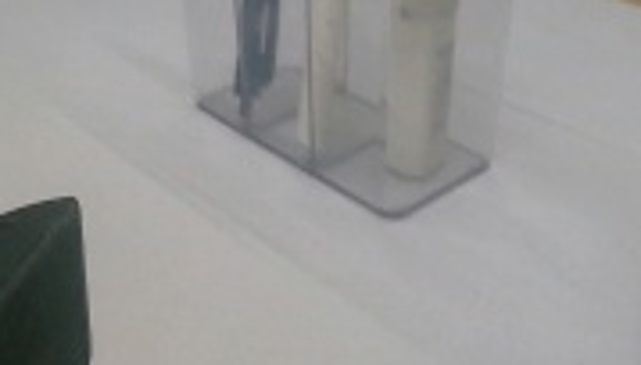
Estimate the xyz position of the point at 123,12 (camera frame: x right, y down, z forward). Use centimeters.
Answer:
(-11.6, -9.9, 45.2)

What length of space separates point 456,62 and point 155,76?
0.564ft

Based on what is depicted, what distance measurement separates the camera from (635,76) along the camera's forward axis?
375mm

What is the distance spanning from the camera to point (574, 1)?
45.4cm

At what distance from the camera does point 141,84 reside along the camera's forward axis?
375 millimetres

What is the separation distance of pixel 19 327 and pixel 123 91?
30.6 centimetres

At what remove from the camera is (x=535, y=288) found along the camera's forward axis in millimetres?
250

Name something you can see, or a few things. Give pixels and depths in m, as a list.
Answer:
- tube (413,44): 0.243 m
- holder (352,26): 0.251 m

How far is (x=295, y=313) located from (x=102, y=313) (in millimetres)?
61

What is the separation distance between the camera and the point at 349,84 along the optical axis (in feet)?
0.867

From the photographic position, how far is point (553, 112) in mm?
345

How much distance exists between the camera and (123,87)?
0.371 m

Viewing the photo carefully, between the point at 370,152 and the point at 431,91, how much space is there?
0.098 feet

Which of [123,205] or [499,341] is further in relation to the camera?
[123,205]

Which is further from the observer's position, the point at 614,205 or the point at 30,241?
the point at 614,205

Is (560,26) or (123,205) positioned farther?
(560,26)

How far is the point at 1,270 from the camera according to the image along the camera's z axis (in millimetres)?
76

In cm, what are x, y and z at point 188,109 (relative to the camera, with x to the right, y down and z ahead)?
(-6.1, -3.3, 35.4)
